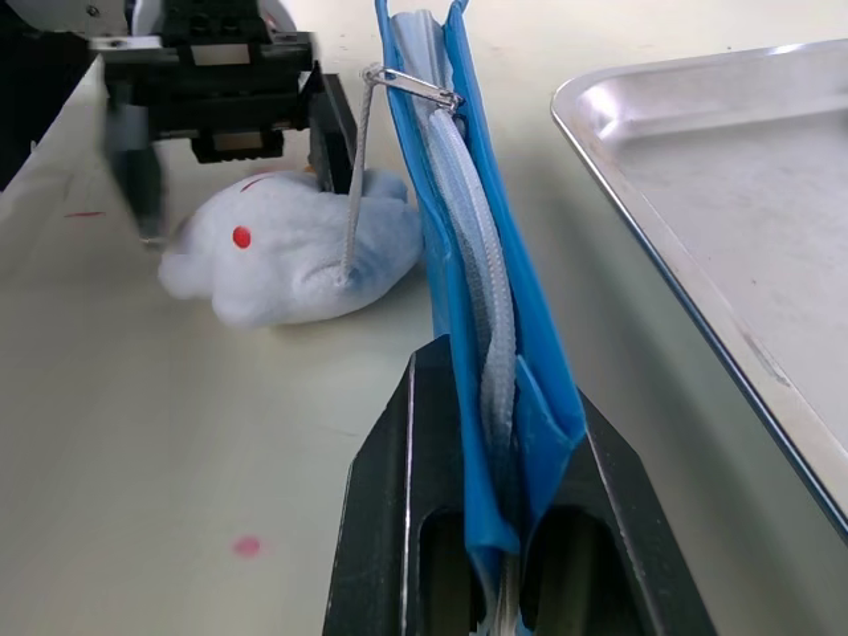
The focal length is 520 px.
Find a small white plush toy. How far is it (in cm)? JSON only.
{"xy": [260, 248], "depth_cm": 16.0}
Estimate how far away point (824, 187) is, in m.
0.217
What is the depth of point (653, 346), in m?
0.163
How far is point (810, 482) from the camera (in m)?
0.112
